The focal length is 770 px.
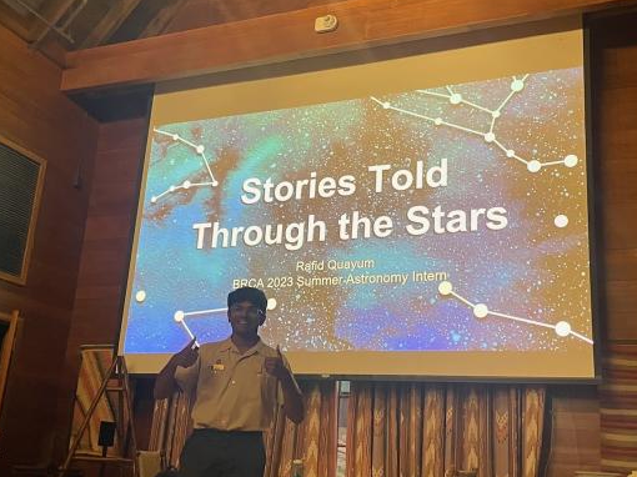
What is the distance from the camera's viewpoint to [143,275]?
5529 millimetres

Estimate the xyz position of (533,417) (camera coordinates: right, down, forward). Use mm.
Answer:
(1259, 1047, 4426)

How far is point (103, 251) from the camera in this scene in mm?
6196

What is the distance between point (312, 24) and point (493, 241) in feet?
6.91

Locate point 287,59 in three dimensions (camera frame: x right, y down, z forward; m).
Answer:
(-0.22, -1.31, 5.64)

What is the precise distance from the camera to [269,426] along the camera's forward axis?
9.55 feet

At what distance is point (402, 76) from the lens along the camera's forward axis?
209 inches

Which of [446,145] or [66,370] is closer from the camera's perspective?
[446,145]

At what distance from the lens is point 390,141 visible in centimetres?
512

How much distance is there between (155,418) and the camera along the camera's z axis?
5.38 metres

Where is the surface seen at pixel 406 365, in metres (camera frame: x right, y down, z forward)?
(0.53, 0.77, 4.62)

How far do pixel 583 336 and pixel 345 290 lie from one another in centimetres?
147

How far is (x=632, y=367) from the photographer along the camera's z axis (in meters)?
4.40

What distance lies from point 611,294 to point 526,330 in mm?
628

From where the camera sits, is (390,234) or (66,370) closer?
(390,234)

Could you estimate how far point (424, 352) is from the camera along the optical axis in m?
4.59

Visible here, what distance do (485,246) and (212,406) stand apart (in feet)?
7.71

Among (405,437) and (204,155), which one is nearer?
(405,437)

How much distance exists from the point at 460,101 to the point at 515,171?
643 millimetres

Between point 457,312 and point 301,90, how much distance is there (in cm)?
206

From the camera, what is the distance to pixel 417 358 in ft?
15.1
